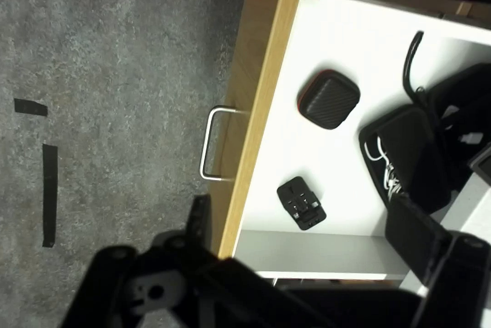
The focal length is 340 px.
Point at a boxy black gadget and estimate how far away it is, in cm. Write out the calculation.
Position in the image: (301, 204)
Endpoints: (286, 182), (315, 225)
Apparent size = sqrt((315 - 286)**2 + (225 - 182)**2) = 52 px
Actual size ~ 8.4 cm
Depth = focal length * actual size / apparent size = 340 * 8.4 / 52 = 54.9 cm
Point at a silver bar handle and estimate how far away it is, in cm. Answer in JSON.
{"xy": [206, 142], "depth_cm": 43.6}
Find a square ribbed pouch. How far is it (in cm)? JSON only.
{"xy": [330, 101], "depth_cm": 44.5}
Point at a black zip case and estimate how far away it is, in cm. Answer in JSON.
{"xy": [402, 142], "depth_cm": 48.5}
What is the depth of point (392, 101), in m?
0.481
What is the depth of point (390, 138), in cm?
48.1
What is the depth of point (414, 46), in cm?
43.9
